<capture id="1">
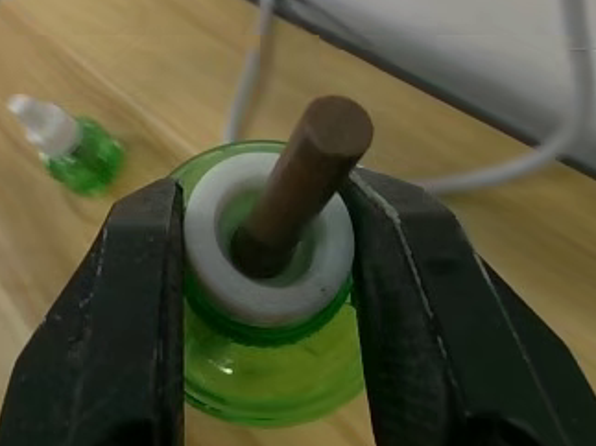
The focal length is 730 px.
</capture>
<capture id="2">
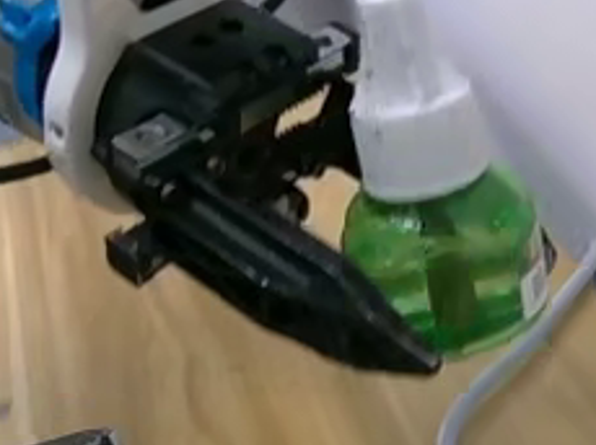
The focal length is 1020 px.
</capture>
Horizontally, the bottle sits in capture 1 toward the left.
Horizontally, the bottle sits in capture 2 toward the right.
